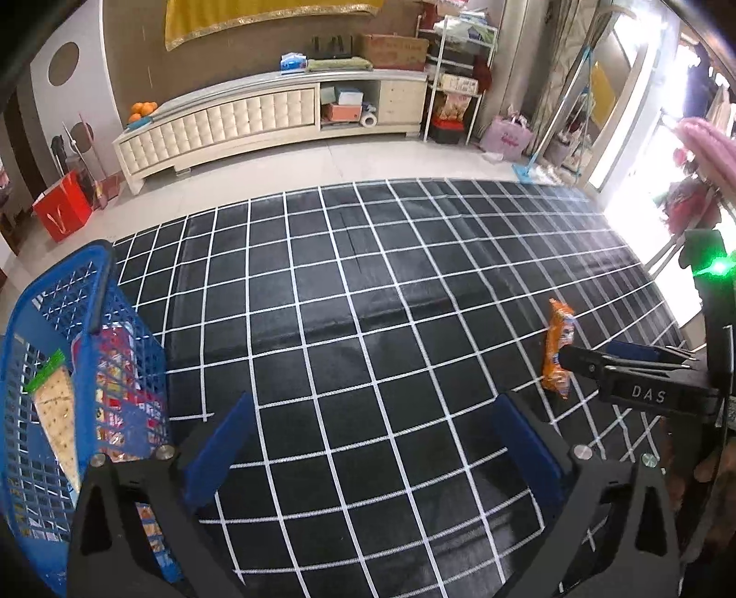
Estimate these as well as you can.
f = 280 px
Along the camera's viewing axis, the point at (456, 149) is 1439 millimeters out.
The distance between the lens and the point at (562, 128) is 1467 millimeters.
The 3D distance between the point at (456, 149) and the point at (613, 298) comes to 1469 millimeters.
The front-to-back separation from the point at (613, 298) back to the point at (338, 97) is 841 millimeters.
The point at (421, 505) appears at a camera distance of 176 millimeters.
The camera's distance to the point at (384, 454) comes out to 199 millimeters.
